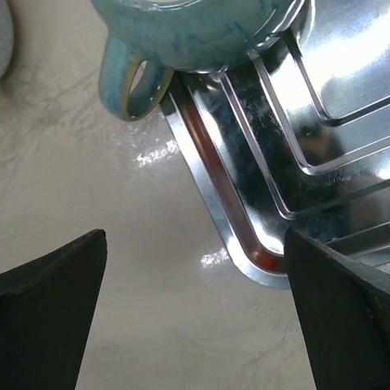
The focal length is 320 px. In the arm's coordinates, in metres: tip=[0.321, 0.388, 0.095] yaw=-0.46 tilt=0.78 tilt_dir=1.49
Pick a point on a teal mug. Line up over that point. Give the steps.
Teal mug: pixel (198, 33)
Where the gripper would land: (231, 210)
Error right in the image ~ 0.007 m (measured parallel to the ground, though from here the point appears left of the landing spot)
Error up in the image ~ 0.086 m
Image right, in the arm's axes = (cos(yaw), sin(yaw)) = (cos(-0.46), sin(-0.46)) = (0.896, -0.444)
Image up, in the arm's axes = (-sin(yaw), cos(yaw)) = (0.444, 0.896)
Move = error right * image right + error up * image up = 0.007 * (0.896, -0.444) + 0.086 * (0.444, 0.896) = (0.044, 0.074) m
New position = tip + move = (0.321, 0.388) + (0.044, 0.074) = (0.365, 0.462) m
Distance to move = sqrt(0.044**2 + 0.074**2) = 0.086 m
Lined up before the move (within 0.02 m)? 0.086 >= 0.02, so no
